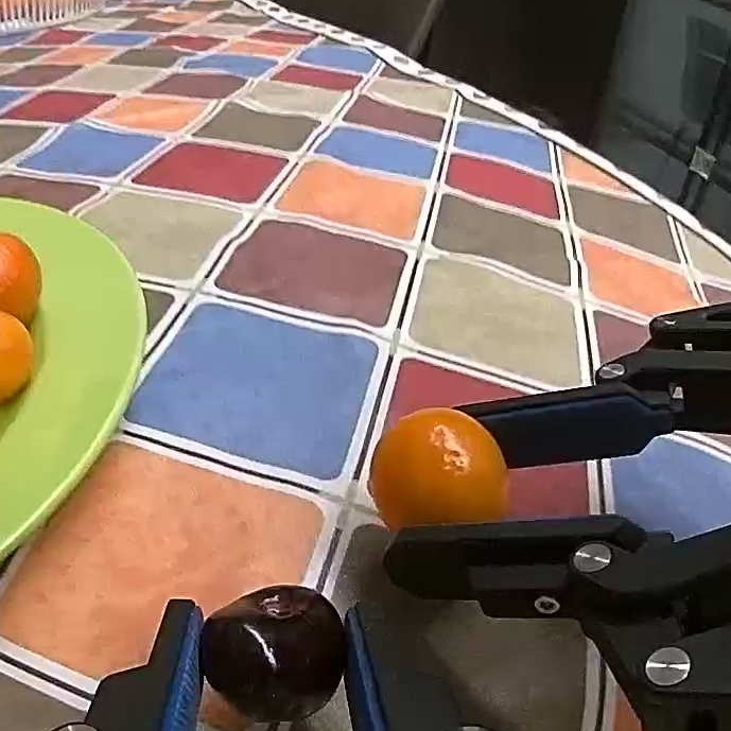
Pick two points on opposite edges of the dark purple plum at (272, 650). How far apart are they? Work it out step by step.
True span ≈ 2.6 cm
Edge pixels: (270, 586), (276, 726)
Span in pixels = sqrt((276 - 270)^2 + (726 - 586)^2) = 140 px
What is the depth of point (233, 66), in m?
0.47
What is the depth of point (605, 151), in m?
1.21
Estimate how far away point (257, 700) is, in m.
0.11
